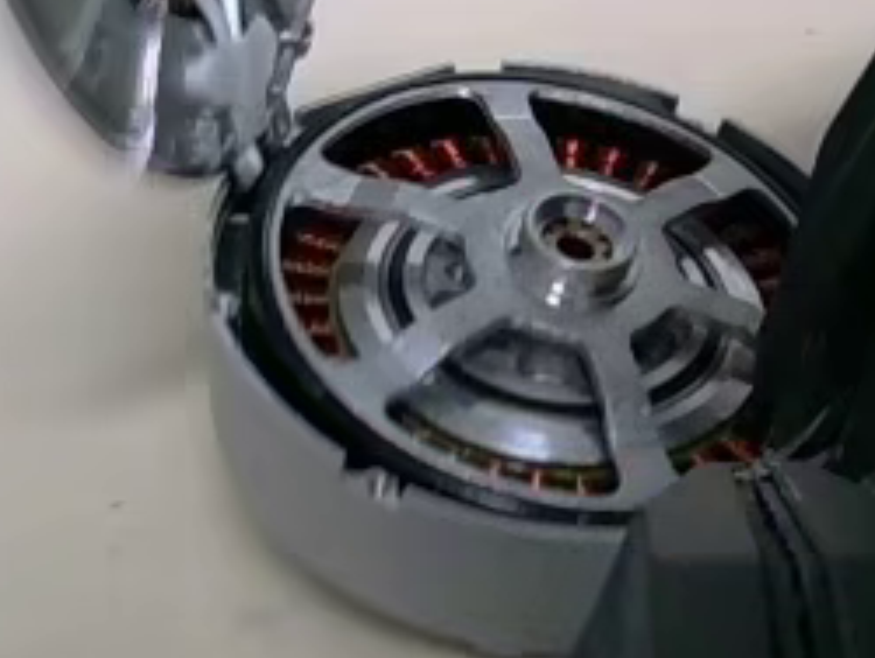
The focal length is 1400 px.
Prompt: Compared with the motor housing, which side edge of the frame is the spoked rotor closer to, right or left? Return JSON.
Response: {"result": "right"}

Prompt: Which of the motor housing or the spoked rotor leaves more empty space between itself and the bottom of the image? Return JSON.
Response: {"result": "the spoked rotor"}

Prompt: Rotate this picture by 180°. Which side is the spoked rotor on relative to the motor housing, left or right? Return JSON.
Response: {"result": "left"}

